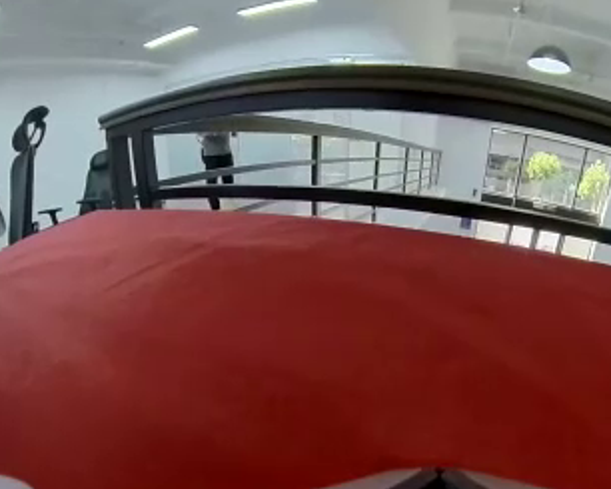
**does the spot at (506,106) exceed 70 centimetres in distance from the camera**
No

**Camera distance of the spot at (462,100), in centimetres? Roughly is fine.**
The spot at (462,100) sits about 47 centimetres away.

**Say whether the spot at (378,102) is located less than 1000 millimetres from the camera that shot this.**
Yes

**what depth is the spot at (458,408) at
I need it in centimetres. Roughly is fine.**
12 centimetres or so.

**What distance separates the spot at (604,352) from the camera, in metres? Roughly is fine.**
Depth: 0.13 metres.

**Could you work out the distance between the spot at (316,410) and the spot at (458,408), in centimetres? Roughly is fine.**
7 centimetres

